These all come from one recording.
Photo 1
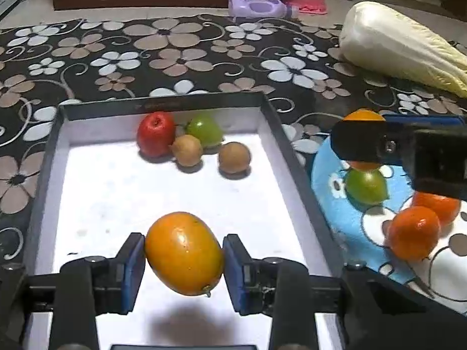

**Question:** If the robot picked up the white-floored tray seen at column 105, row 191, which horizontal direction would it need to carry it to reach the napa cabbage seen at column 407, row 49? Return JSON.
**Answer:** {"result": "right"}

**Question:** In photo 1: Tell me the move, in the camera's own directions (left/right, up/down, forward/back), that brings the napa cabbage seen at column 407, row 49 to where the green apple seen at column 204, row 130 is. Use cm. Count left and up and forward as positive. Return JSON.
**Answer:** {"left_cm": 24.9, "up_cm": -10.7, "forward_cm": -7.4}

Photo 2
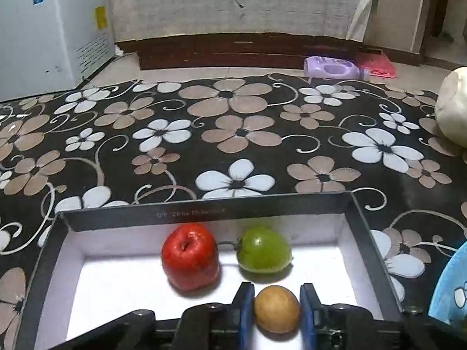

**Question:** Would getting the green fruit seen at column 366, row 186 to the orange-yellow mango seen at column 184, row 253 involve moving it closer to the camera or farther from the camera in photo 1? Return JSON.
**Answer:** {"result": "closer"}

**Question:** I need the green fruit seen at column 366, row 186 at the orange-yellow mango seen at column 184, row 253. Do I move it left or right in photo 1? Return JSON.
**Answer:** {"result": "left"}

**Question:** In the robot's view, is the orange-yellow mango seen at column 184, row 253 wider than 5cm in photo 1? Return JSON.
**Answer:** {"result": false}

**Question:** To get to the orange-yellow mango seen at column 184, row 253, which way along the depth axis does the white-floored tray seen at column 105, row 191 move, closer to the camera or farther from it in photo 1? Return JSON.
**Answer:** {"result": "closer"}

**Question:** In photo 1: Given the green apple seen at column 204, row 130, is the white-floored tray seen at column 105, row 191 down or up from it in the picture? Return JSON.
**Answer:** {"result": "down"}

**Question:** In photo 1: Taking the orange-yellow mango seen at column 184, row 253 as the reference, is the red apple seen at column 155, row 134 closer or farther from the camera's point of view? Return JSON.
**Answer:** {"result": "farther"}

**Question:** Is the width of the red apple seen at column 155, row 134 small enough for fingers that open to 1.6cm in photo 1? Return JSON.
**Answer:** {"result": false}

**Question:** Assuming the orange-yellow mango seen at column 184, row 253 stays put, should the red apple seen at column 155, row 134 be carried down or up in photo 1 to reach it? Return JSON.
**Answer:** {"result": "down"}

